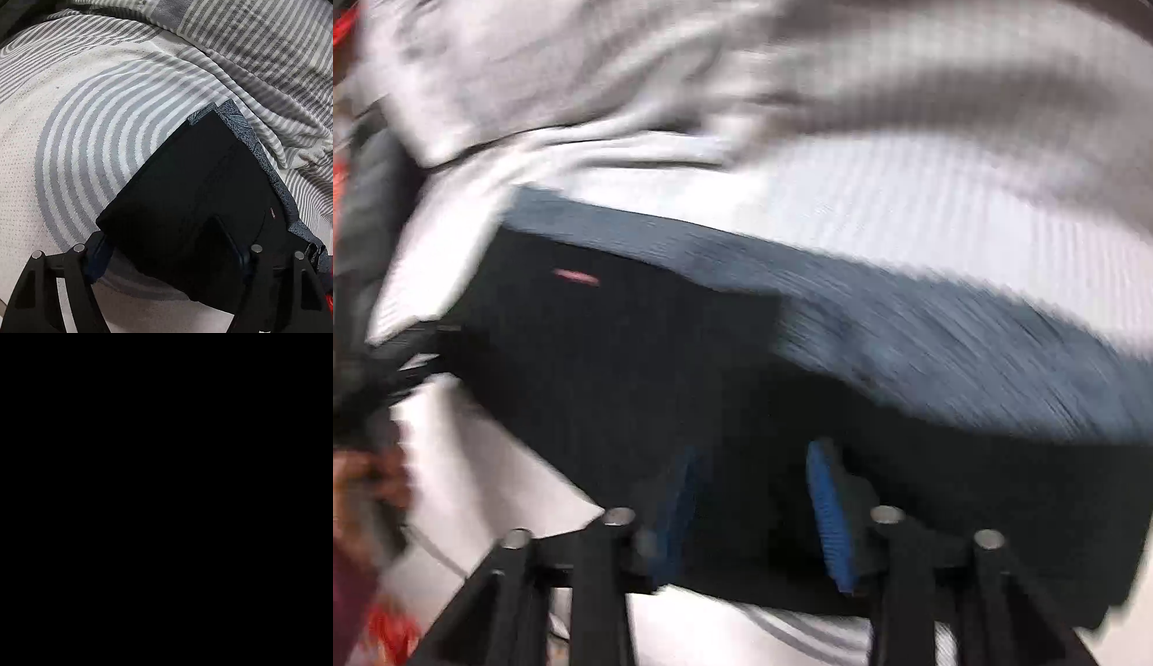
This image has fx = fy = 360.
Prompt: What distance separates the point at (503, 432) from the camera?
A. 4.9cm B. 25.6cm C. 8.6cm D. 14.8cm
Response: B.

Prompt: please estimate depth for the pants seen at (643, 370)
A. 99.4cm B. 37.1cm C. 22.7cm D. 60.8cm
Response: C.

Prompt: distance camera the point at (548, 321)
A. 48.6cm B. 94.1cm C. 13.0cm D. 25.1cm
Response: D.

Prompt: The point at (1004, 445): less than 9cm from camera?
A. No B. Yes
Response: A.

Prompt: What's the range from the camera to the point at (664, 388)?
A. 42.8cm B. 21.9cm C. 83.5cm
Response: B.

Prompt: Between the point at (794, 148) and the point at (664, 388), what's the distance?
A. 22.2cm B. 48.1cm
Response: A.

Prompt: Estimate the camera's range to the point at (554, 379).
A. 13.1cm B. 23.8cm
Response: B.

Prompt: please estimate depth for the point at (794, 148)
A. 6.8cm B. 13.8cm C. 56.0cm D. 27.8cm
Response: D.

